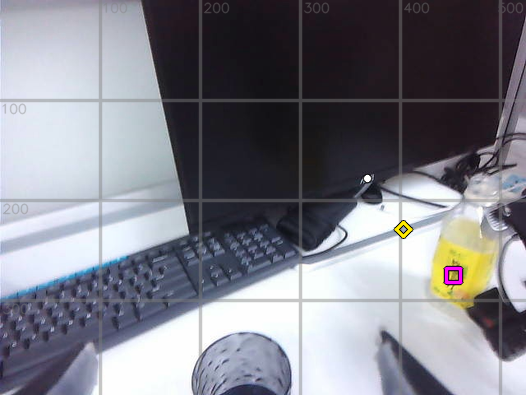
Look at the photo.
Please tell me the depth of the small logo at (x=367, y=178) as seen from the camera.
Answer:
Maybe 55.8 cm.
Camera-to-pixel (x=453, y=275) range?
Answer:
Estimated at 42.9 cm.
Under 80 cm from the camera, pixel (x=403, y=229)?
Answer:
Yes
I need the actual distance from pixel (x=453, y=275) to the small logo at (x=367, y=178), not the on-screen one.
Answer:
It's about 18.7 cm.
